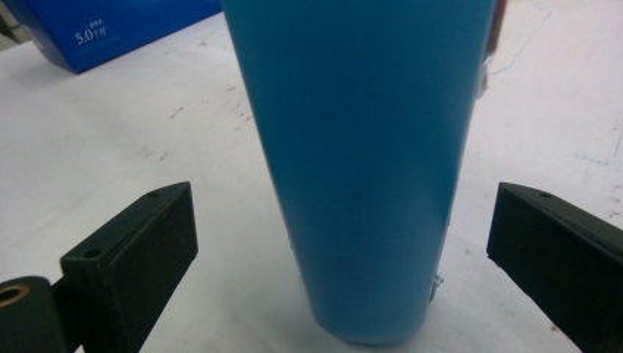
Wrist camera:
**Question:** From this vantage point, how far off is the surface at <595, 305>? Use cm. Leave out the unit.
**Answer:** 6.2

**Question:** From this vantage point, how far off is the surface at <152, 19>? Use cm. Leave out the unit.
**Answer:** 38.1

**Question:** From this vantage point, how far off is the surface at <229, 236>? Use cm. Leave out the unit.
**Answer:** 15.7

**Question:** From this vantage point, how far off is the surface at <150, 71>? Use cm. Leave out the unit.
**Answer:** 32.7

